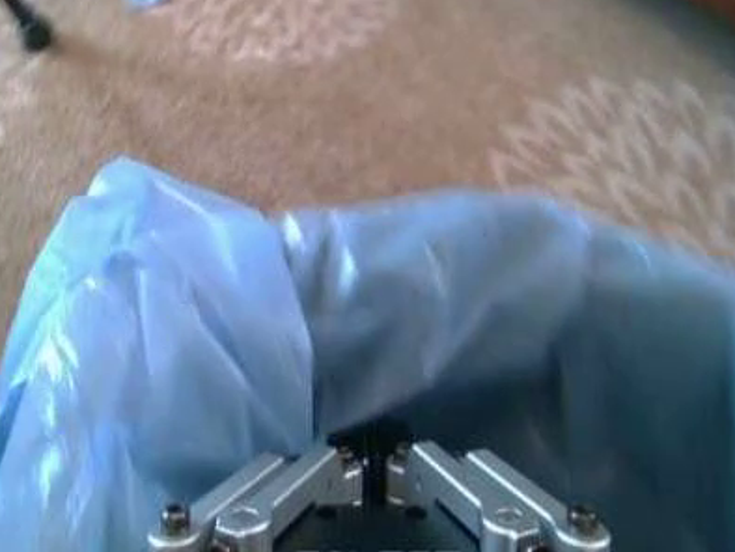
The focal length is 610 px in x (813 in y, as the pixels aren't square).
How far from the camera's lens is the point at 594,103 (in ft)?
2.181

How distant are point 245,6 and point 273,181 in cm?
21.4

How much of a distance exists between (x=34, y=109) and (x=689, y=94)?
683mm

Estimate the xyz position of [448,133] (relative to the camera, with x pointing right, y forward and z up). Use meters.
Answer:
(0.082, 0.619, 0.109)

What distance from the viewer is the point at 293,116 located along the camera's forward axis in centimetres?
59.6

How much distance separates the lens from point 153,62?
1.972 ft

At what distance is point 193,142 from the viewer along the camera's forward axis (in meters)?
0.556

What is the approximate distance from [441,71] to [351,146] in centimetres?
14.6

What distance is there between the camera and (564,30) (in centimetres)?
73.0

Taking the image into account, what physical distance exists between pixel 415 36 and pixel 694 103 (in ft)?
1.012

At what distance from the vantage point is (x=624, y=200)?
594 millimetres

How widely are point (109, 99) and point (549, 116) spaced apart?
0.449 meters

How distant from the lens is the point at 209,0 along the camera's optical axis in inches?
26.29

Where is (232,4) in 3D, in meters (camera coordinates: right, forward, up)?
(-0.154, 0.670, 0.231)

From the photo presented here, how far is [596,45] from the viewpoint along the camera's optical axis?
2.360ft

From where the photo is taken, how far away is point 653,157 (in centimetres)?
62.8

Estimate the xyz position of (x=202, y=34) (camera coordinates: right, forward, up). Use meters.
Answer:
(-0.179, 0.637, 0.196)
